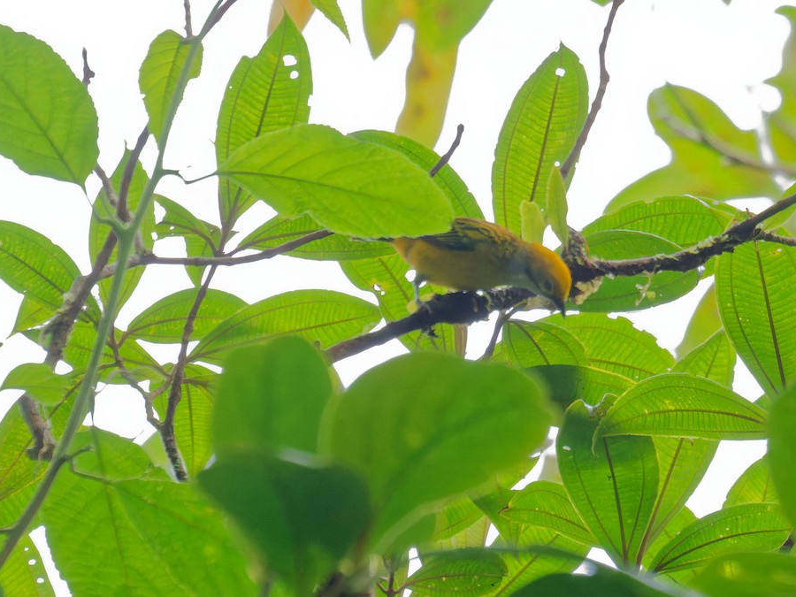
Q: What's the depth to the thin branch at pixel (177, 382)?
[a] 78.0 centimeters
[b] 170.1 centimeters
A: [a] 78.0 centimeters
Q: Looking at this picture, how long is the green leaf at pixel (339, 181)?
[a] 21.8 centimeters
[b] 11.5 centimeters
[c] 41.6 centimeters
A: [b] 11.5 centimeters
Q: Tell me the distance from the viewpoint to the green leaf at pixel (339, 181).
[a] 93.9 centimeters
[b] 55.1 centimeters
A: [b] 55.1 centimeters
